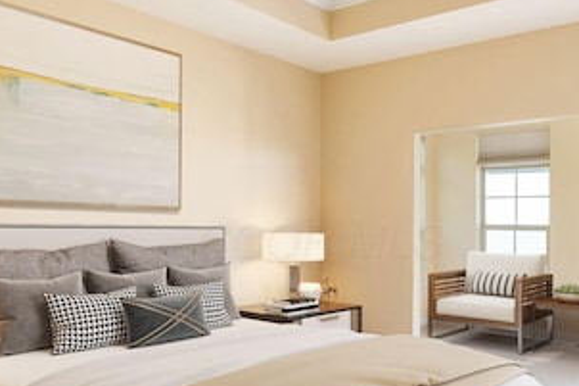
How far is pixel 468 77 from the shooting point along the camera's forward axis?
15.0 feet

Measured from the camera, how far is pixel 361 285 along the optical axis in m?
5.17

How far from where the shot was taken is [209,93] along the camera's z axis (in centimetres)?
456

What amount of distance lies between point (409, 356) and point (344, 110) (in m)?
3.16

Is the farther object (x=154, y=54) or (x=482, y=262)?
(x=482, y=262)

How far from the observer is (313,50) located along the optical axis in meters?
4.89

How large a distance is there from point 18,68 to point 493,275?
15.5 ft

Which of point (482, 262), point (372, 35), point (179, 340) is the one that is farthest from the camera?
point (482, 262)

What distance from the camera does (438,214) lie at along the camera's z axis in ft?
24.7

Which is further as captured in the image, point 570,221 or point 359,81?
point 570,221

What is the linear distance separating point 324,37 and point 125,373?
306 cm

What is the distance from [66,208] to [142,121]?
78cm

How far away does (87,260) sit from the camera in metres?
3.49

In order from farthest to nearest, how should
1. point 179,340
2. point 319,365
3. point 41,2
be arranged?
point 41,2, point 179,340, point 319,365

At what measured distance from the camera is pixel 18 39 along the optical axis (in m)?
3.53

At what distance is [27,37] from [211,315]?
74.1 inches

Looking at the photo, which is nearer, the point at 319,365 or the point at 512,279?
the point at 319,365

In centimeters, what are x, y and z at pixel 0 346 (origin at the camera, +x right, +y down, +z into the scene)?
(-133, 72, 282)

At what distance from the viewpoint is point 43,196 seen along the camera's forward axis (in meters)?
3.57

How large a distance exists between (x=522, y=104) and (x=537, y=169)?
2.83m

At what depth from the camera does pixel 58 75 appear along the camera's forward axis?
3674 millimetres

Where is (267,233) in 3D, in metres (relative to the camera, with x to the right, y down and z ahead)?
(-0.17, 0.33, 4.74)

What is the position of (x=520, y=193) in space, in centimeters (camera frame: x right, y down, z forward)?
(271, 1, 695)
